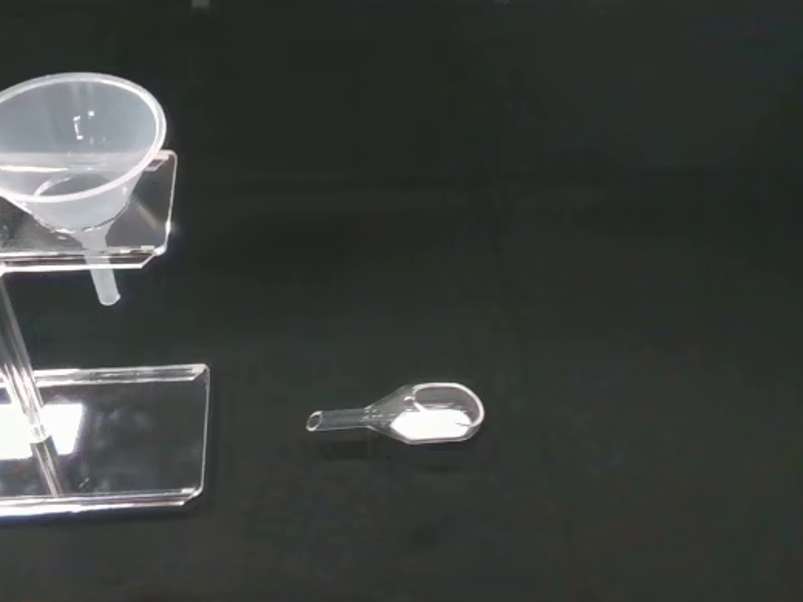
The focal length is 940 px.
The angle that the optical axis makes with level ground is 46°.
